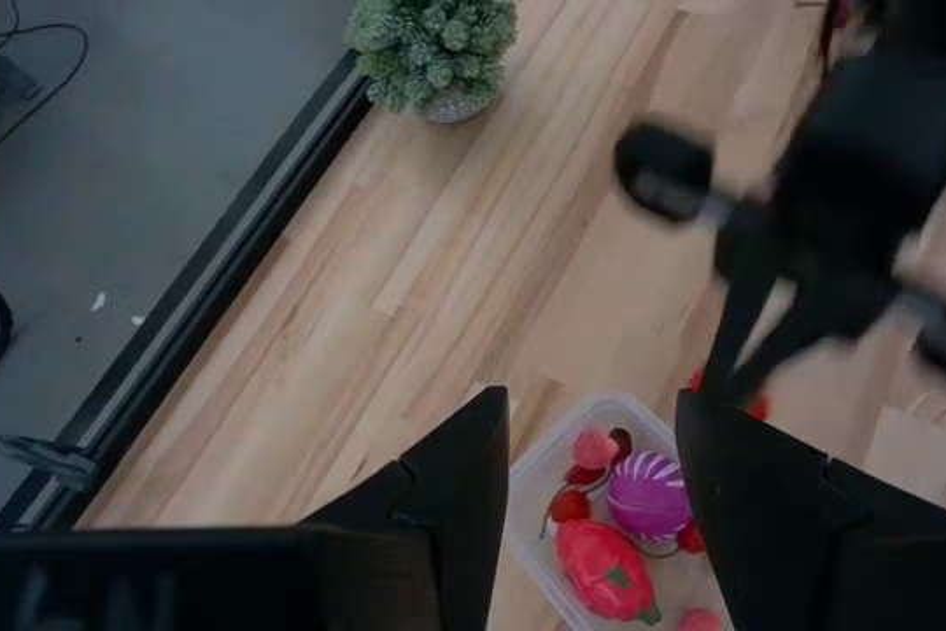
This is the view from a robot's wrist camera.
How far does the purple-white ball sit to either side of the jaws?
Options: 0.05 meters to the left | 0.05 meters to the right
0.05 meters to the right
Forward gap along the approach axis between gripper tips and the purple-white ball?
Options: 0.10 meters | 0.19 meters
0.19 meters
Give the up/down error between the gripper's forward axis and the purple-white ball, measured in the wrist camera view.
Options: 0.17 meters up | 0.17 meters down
0.17 meters down
